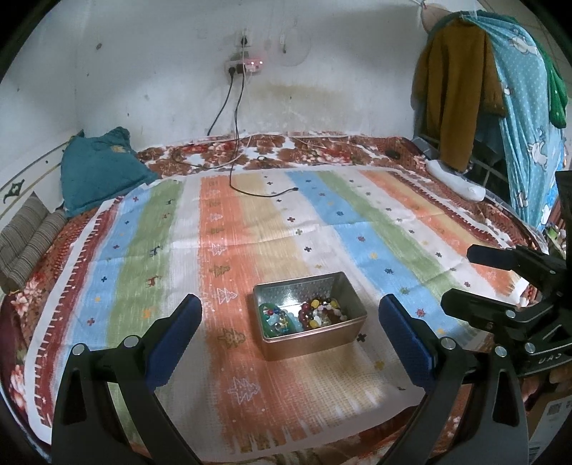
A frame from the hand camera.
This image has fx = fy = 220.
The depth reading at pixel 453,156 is 88.5 centimetres.
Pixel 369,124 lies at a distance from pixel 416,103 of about 42.1 centimetres.
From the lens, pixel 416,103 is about 109.5 centimetres away.
